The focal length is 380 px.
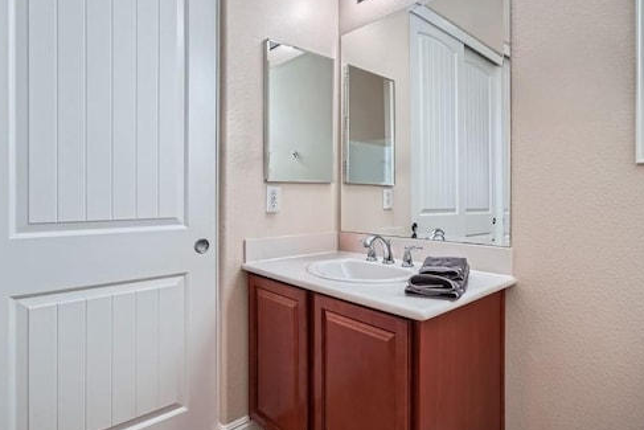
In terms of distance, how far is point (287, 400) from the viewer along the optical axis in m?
1.52

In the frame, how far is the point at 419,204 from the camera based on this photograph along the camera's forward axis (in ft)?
5.52

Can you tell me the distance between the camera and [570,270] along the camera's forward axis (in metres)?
1.17

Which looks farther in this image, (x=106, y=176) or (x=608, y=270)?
(x=106, y=176)

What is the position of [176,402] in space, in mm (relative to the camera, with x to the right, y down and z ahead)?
(-569, 746, 1631)

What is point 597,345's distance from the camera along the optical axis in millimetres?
1130

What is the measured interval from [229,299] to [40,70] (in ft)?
3.47

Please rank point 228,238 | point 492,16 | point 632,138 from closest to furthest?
point 632,138 < point 492,16 < point 228,238

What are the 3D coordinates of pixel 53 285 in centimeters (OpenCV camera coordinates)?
(-87, 22, 136)

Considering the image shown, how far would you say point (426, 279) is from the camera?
3.77ft

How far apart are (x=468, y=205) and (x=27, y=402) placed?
1656 mm

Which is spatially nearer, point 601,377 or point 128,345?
point 601,377

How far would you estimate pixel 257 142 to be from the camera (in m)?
1.73

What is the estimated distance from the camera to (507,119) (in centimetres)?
130

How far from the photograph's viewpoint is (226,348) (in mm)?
1711

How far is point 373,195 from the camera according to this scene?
188 centimetres

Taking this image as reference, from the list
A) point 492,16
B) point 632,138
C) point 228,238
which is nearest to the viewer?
point 632,138

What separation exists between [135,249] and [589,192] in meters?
1.60

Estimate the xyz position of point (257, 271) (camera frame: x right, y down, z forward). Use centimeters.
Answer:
(-26, 23, 164)

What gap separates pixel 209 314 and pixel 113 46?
3.58 feet

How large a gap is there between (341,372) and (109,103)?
124cm

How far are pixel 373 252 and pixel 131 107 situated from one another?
3.71ft
